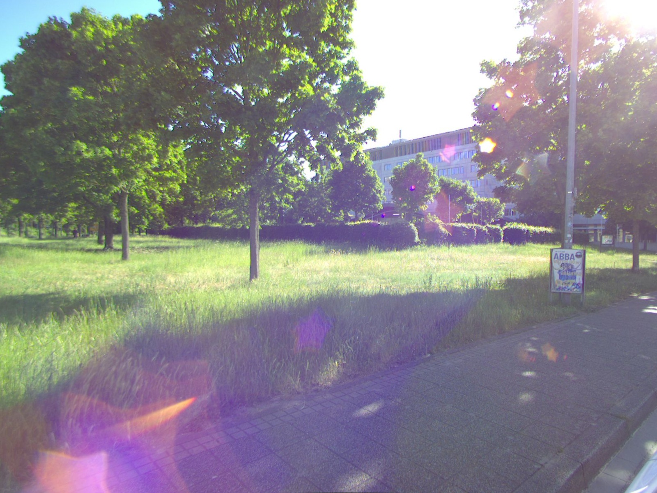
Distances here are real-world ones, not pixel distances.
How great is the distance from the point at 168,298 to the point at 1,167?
2302 cm

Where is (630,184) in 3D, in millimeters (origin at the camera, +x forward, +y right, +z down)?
(10782, 8308, -1632)

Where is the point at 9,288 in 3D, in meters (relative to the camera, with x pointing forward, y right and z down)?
(8.68, -6.49, 0.82)

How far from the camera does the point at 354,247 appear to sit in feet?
103

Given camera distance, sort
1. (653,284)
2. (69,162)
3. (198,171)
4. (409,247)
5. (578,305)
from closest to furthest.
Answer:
(578,305) < (198,171) < (653,284) < (69,162) < (409,247)

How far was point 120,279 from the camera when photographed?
1113 centimetres

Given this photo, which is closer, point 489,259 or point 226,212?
point 489,259

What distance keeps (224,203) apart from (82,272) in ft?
63.3

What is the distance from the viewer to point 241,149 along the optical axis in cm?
1027

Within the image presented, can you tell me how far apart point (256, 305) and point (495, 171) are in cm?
922

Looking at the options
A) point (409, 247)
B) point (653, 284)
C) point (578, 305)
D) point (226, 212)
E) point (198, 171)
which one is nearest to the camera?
point (578, 305)

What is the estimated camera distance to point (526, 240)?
4279 centimetres

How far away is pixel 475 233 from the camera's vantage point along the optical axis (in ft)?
117

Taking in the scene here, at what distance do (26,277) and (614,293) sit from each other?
579 inches

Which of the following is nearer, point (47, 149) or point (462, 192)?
point (47, 149)

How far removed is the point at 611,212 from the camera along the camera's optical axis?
19.9 metres

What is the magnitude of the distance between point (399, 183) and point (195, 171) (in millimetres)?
27111

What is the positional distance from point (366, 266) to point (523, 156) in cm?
673

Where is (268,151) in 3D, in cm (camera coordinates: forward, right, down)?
(888, -129, -198)

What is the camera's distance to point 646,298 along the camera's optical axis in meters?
9.54

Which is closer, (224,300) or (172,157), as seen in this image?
(224,300)

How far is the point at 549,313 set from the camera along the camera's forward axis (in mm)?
7034

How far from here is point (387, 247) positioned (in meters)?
30.8
